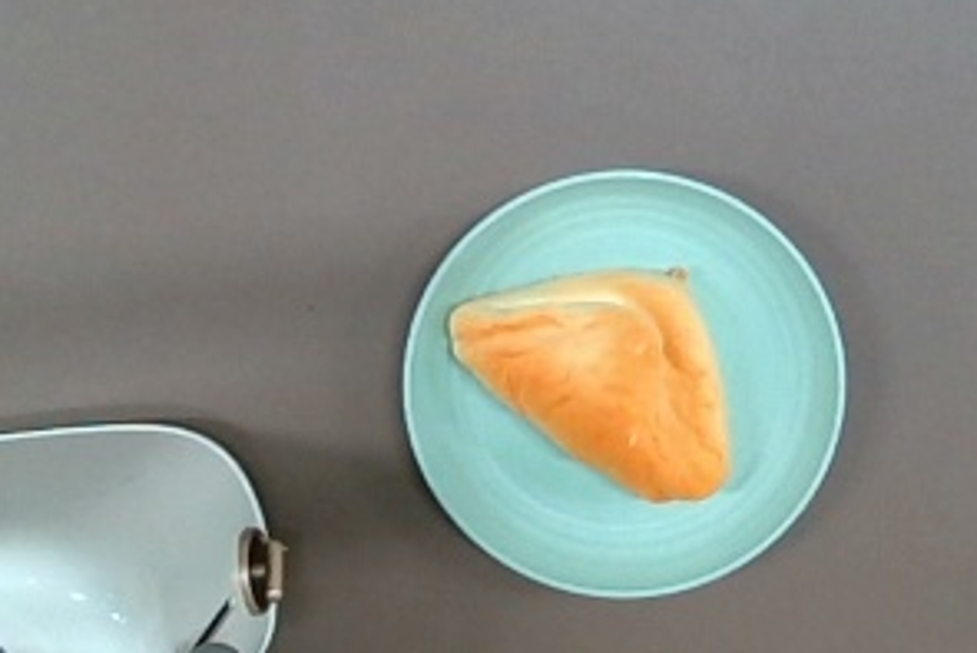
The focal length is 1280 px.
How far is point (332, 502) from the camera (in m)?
0.617
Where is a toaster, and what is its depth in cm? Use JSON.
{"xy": [107, 555], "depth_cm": 47.5}
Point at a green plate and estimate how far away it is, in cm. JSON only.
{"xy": [541, 512], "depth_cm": 60.8}
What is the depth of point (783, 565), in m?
0.622
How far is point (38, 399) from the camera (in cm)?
60.6
